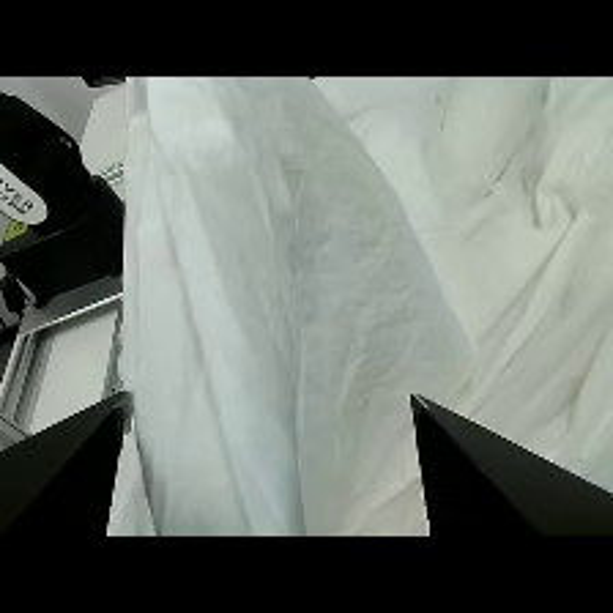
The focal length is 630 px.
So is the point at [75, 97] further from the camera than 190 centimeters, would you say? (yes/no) no
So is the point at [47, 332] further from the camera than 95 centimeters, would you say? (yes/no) no
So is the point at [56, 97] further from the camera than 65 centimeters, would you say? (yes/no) yes
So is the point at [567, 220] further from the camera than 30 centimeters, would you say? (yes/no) yes
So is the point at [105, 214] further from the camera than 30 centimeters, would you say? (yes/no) yes
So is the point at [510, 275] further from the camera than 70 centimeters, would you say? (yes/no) no
